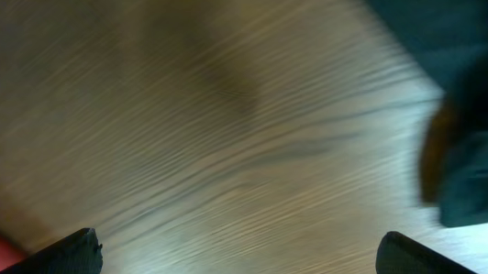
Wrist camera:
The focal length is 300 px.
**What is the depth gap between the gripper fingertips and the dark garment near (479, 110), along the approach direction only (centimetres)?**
Only counting the approach direction, the dark garment near (479, 110) is forward of the fingertip plane by 5.4cm.

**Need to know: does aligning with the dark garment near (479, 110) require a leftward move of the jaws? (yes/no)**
no

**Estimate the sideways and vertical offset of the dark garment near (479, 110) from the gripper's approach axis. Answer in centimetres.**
The in-plane displacement from the gripper axis to the dark garment near (479, 110) amounts to 10.8cm right and 2.7cm up.

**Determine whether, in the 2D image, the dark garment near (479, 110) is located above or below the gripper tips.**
In the 2D image, the dark garment near (479, 110) is above the gripper tips.

